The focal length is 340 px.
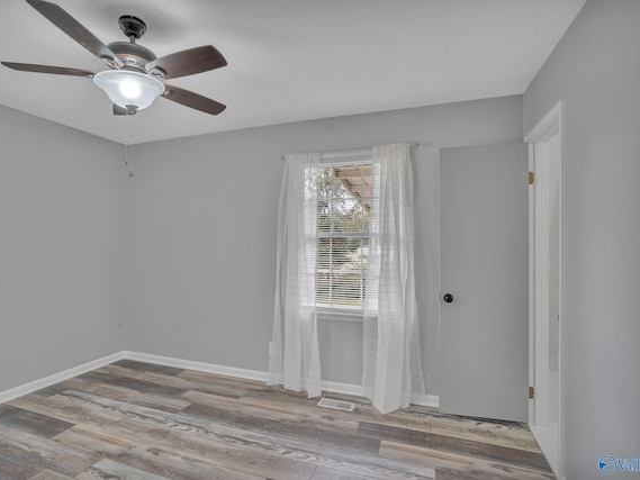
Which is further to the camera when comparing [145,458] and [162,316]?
[162,316]

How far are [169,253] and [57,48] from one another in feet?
7.59

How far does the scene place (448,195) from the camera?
9.33 feet

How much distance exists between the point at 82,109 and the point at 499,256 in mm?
3778

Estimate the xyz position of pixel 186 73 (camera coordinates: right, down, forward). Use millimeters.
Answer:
(-704, -873, 1764)

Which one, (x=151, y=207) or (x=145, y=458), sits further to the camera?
(x=151, y=207)

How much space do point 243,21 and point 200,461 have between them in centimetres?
268

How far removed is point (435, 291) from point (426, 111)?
62.4 inches

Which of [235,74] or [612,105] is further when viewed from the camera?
[235,74]

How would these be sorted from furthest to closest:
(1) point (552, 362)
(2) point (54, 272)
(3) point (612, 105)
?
(2) point (54, 272) > (1) point (552, 362) > (3) point (612, 105)

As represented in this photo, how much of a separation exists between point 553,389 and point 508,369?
0.33 m

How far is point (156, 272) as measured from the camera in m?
3.97

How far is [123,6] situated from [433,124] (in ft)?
7.92

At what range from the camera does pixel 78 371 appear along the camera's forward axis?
3541 mm

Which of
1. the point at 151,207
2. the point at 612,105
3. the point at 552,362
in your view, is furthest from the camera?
the point at 151,207

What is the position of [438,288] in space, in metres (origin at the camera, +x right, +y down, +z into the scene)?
(1.02, 0.42, 3.01)

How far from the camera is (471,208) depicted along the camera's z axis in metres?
2.78

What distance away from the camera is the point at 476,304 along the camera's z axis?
9.09 ft

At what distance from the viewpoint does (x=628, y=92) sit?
136 cm

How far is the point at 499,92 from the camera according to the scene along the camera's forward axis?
278 centimetres

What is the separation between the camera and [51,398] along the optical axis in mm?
2997

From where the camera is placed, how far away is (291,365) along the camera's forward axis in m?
3.26

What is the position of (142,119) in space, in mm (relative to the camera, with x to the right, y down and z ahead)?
(-1743, -1178, 3276)
